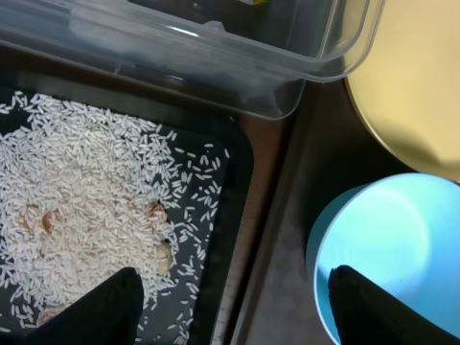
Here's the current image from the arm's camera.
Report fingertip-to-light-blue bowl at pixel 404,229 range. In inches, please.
7.2
